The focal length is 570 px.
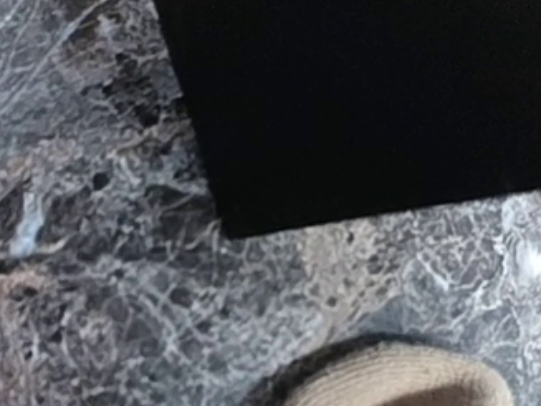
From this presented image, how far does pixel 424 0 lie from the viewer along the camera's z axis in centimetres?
4.5

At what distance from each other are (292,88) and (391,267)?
0.180 ft

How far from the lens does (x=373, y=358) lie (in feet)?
0.325

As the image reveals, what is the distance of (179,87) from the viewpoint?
0.308 ft

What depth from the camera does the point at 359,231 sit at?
107mm

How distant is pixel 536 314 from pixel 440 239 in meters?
0.039

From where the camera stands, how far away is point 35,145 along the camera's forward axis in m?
0.082

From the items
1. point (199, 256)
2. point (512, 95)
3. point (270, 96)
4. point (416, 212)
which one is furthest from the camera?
point (416, 212)

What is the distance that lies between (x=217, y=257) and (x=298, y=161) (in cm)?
3.0

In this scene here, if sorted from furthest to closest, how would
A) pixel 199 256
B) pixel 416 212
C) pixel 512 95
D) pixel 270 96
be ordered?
pixel 416 212 → pixel 199 256 → pixel 270 96 → pixel 512 95

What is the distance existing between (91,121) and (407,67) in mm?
55

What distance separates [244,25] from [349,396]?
0.064 m

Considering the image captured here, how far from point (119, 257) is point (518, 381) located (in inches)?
3.87

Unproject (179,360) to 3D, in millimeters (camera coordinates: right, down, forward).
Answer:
(-15, 25, 88)

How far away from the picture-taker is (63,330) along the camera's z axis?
0.080m

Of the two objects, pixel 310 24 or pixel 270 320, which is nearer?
pixel 310 24

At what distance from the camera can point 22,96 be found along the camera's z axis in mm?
82

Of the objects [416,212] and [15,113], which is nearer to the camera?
[15,113]

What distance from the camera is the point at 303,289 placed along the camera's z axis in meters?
0.100

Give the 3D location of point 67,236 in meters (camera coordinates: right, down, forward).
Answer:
(-0.031, 0.005, 0.083)

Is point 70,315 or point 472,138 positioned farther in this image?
point 70,315

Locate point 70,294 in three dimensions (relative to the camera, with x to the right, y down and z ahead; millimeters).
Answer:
(-30, 13, 82)

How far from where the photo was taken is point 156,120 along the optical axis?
0.301 ft
